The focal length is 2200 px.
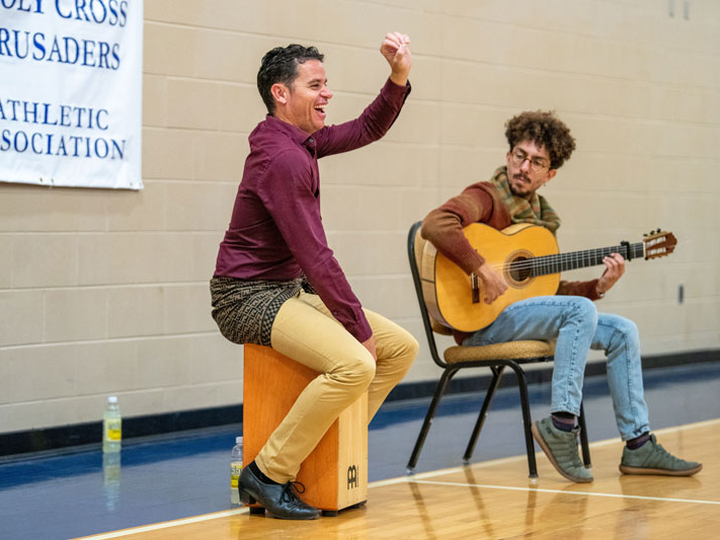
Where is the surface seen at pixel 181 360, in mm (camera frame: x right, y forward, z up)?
(-749, 9262, -379)

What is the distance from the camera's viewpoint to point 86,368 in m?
8.61

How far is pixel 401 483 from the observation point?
7003 mm

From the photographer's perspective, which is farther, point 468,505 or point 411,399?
point 411,399

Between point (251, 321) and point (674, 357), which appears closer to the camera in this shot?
point (251, 321)

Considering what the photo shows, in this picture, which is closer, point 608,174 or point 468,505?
point 468,505

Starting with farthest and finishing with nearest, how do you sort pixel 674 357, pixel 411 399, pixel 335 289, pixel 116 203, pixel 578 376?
pixel 674 357
pixel 411 399
pixel 116 203
pixel 578 376
pixel 335 289

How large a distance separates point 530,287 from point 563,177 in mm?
4887

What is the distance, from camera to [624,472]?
7211 mm

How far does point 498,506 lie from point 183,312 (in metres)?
3.19

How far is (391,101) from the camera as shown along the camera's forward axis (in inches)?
258

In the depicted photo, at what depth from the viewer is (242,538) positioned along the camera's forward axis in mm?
5529

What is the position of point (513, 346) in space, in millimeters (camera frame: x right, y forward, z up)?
(495, 7072, -247)

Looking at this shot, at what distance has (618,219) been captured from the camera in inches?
508

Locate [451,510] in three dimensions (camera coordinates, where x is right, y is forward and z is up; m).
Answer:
(0.26, 6.20, -0.68)

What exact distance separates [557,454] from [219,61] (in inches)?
123

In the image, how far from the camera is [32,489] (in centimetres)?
690

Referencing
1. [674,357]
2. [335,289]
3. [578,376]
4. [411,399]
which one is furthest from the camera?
[674,357]

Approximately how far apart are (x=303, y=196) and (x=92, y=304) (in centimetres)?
295

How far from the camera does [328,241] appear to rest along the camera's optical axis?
10063 millimetres

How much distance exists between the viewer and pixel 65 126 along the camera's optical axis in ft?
27.2

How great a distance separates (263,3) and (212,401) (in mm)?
1739

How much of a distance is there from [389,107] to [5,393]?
231 centimetres
